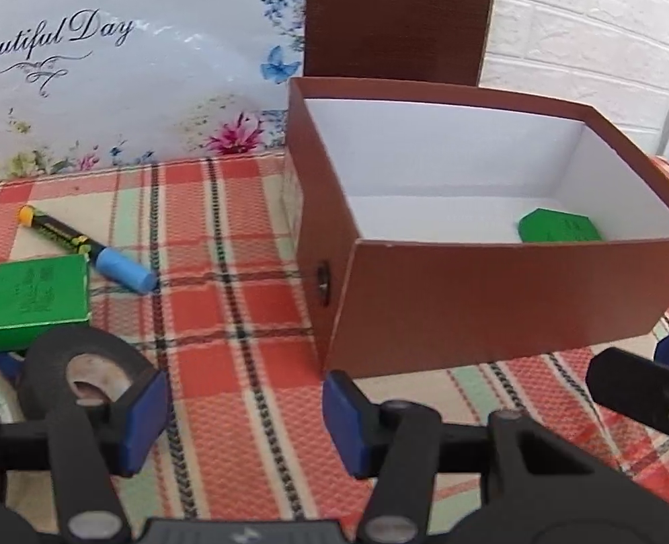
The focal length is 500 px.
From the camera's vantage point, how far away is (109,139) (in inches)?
16.03

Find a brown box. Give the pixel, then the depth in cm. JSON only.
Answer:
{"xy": [510, 295], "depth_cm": 25.4}

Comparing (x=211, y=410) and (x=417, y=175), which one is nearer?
(x=211, y=410)

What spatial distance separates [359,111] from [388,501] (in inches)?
12.71

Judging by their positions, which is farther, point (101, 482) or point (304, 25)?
point (304, 25)

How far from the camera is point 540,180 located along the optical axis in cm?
44.2

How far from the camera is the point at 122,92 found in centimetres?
38.3

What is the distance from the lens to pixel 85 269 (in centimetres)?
26.1

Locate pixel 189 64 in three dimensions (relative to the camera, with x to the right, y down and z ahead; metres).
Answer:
(-0.119, -0.179, 0.391)

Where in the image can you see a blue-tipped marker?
(83,247)

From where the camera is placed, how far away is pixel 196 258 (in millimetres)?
330

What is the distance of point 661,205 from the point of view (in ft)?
1.074

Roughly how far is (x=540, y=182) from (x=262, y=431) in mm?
347

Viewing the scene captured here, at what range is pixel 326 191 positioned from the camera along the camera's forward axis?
253mm

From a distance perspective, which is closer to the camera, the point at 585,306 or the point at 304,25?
the point at 585,306

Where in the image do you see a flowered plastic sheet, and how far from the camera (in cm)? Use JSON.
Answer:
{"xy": [52, 53], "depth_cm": 33.7}

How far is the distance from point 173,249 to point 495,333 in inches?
8.53

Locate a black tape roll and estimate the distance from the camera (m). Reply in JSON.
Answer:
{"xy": [83, 378], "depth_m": 0.210}

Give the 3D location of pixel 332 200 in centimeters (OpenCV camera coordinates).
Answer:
(-0.1, -3.4, 24.1)

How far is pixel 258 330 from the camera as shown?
0.293m

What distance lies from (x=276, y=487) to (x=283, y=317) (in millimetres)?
111
